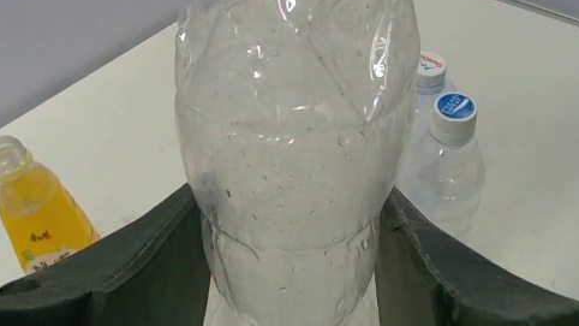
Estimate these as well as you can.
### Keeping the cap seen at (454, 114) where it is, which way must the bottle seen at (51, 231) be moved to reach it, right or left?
Right

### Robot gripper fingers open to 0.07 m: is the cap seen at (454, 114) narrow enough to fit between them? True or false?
True

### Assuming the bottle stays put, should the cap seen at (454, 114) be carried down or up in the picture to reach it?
Down

